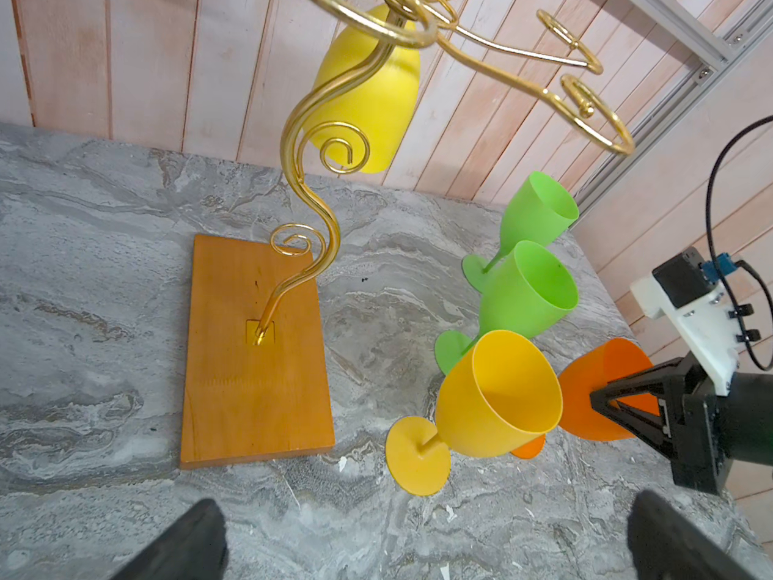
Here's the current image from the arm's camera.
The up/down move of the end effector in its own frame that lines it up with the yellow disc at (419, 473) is 9.9 in down.
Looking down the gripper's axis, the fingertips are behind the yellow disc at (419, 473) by 8.5 in.
